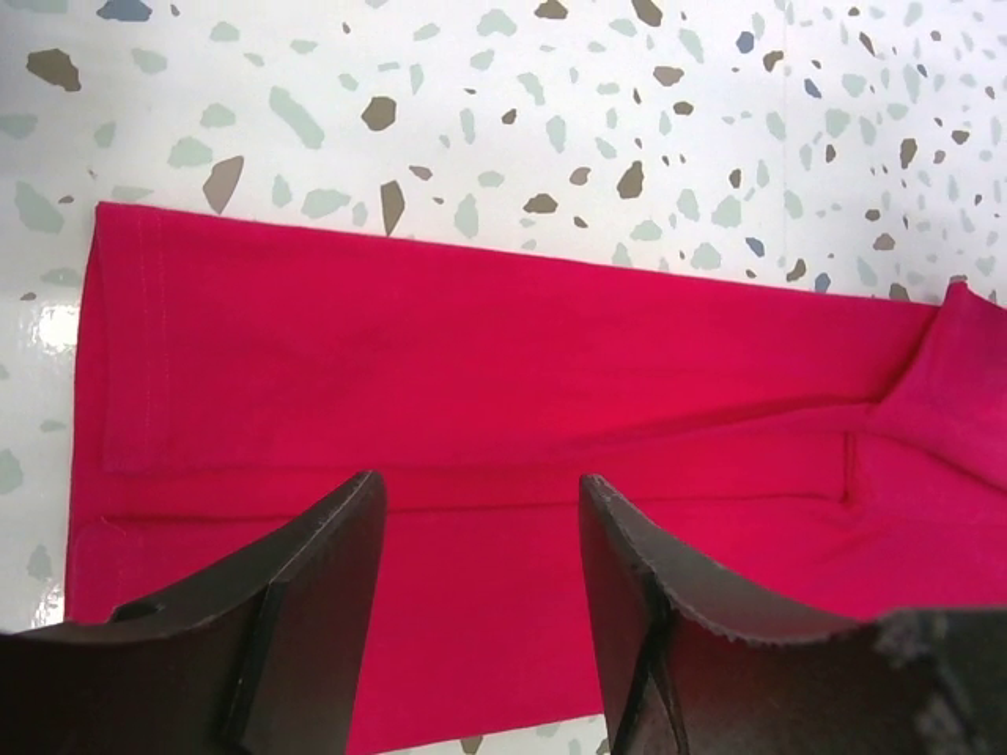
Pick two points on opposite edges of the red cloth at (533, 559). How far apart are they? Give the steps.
True size ~ 23.8 cm
Endpoints: (518, 725), (562, 261)
Size in the image = sqrt((562 - 518)**2 + (725 - 261)**2) = 466 px
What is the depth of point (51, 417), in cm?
24.2
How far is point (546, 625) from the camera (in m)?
0.314
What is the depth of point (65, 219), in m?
0.246
